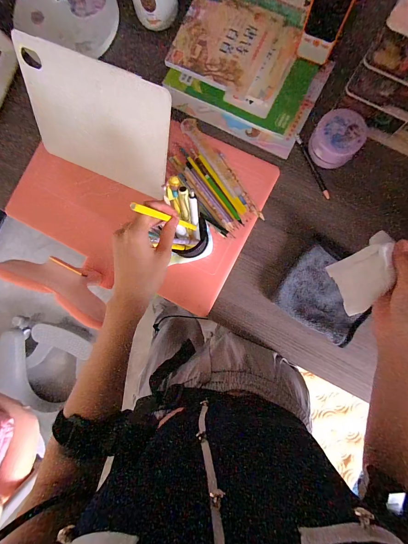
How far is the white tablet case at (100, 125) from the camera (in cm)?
45.4
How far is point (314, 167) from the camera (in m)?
0.495
